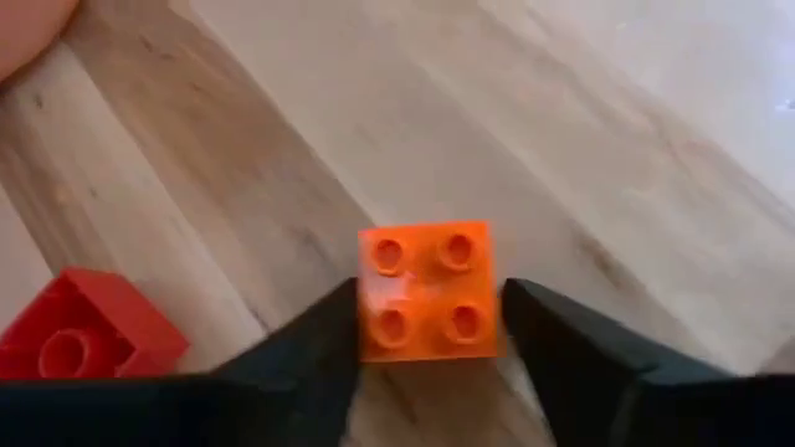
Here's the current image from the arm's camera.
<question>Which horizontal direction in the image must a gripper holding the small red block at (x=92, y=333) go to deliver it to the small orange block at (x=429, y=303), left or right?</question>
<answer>right</answer>
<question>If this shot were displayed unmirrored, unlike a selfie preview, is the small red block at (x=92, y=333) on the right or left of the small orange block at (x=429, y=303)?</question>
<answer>left</answer>
